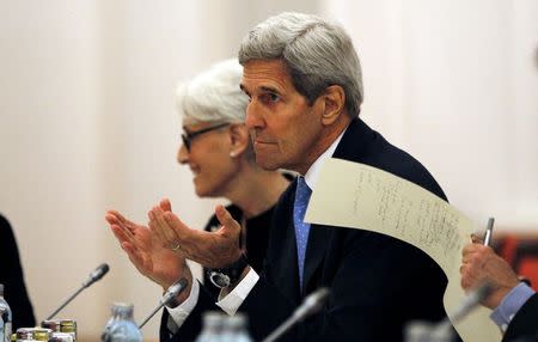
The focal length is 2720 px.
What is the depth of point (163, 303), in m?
5.619
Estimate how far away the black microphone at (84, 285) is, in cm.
653.5
